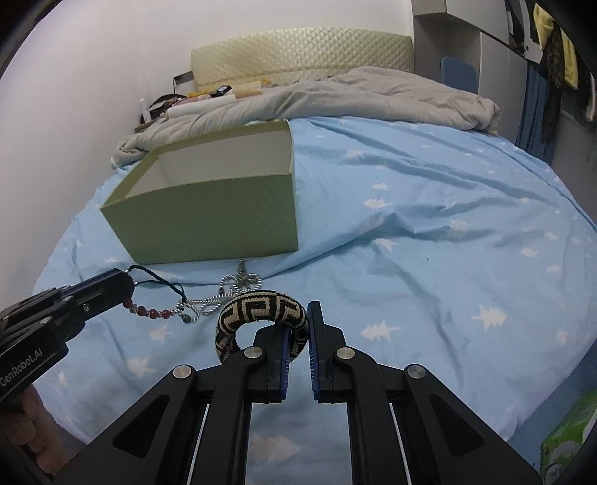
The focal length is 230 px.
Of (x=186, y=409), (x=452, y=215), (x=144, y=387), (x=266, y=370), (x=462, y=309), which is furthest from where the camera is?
(x=452, y=215)

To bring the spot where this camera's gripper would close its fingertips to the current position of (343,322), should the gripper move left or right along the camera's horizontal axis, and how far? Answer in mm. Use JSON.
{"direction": "right", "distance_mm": 42}

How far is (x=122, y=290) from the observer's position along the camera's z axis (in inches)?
4.48

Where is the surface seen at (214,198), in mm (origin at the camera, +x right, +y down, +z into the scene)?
(-81, -50, 214)

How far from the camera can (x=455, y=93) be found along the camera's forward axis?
640 mm

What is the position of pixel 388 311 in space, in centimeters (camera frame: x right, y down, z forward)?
(8.9, 6.0, 20.5)

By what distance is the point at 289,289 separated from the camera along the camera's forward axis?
23.6 centimetres

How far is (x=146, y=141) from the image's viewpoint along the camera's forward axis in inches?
24.78

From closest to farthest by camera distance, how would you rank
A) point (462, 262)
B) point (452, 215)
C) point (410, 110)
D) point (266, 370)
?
1. point (266, 370)
2. point (462, 262)
3. point (452, 215)
4. point (410, 110)

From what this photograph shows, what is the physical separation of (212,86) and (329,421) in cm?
198.7

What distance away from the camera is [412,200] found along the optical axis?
32.7 cm

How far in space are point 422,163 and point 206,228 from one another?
1.338 feet

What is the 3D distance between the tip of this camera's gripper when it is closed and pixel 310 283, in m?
0.11

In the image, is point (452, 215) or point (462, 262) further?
point (452, 215)

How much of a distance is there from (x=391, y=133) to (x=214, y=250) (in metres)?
0.56

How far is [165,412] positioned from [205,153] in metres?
0.38

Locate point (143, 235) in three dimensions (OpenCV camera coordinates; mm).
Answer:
(-191, -17, 242)

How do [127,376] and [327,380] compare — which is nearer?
[327,380]

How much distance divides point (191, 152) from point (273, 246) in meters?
0.24

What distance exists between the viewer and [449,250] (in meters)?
0.25

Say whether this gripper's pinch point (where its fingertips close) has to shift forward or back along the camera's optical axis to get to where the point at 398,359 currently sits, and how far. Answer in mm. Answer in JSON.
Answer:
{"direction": "forward", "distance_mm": 40}

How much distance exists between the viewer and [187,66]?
1273 mm

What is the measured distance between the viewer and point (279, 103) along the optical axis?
0.65 meters

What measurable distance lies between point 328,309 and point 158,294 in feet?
0.66

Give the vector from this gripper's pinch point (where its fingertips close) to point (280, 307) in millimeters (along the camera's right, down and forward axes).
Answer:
(-8, -12, -36)

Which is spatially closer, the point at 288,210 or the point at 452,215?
the point at 288,210

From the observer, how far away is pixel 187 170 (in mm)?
364
